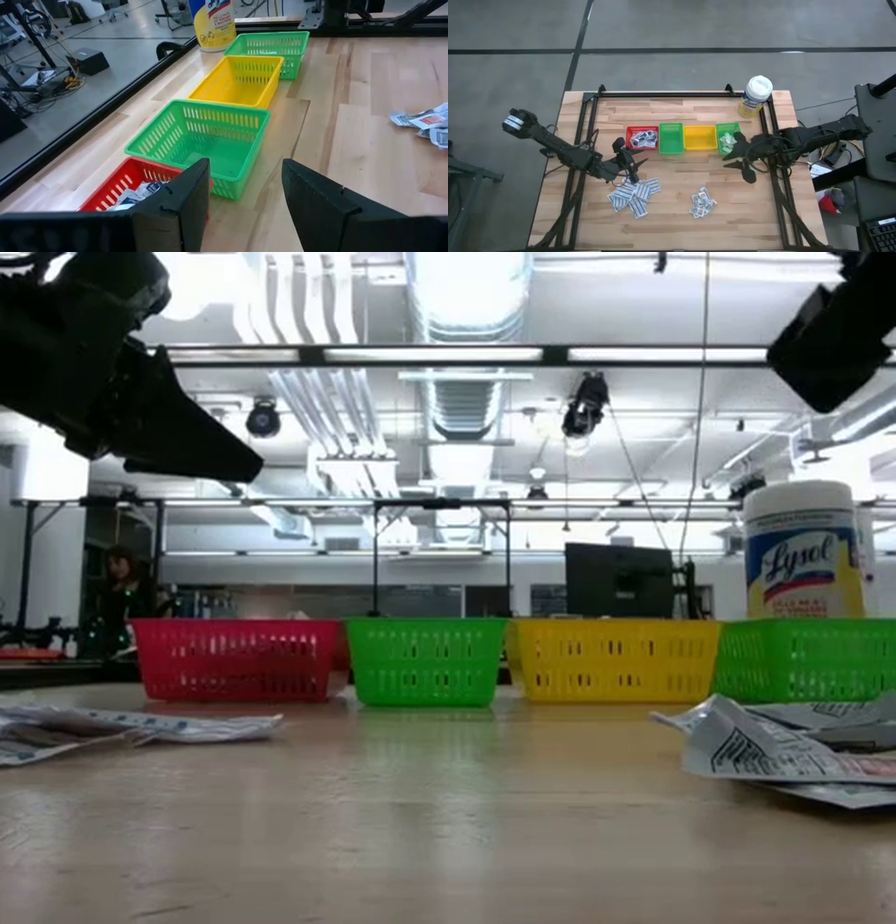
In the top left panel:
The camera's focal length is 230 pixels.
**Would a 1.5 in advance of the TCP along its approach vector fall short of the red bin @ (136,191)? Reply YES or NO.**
YES.

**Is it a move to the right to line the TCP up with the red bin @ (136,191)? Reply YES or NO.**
NO.

